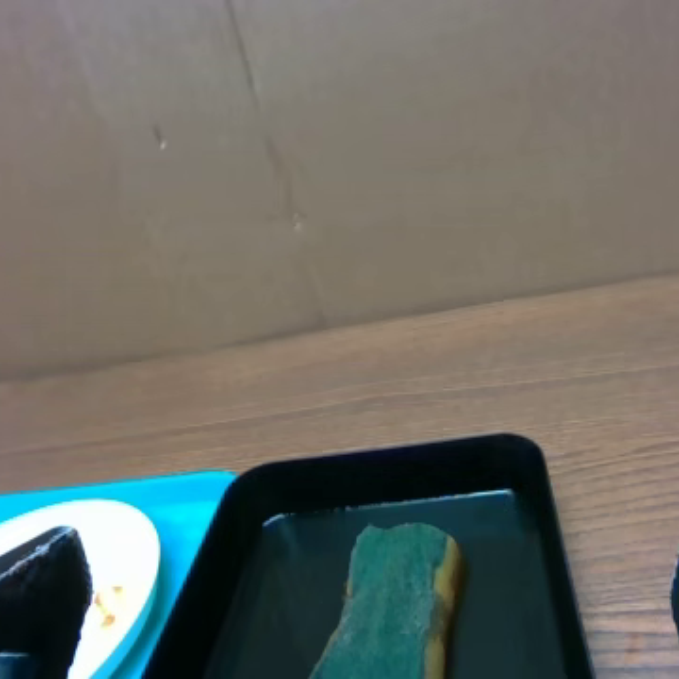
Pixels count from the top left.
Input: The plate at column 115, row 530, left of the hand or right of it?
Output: left
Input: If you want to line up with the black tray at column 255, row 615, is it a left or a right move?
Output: left
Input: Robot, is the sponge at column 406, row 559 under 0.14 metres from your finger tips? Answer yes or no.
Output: No
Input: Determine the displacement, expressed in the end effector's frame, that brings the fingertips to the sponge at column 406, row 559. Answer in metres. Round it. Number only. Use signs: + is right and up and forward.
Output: 0.01, -0.15, 0.16
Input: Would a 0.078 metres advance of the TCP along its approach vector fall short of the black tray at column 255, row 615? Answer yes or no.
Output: Yes
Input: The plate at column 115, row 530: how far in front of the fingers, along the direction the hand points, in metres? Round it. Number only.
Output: 0.23
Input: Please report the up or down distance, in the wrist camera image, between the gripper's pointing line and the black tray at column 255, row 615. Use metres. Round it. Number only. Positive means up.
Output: -0.20
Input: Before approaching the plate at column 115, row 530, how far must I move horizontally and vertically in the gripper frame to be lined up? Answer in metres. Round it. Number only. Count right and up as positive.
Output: -0.17, -0.20
